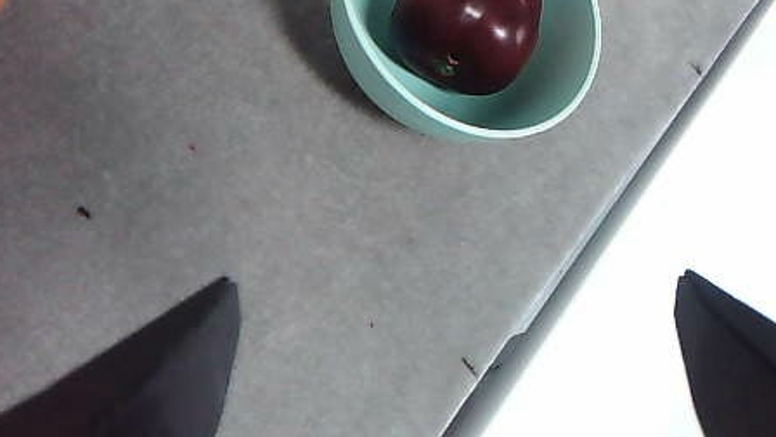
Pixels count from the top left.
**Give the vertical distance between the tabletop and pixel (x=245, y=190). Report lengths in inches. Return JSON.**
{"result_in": 0.0}

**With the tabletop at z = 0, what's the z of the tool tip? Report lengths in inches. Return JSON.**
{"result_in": 7.3}

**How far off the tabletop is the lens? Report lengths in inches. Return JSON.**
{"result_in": 11.7}

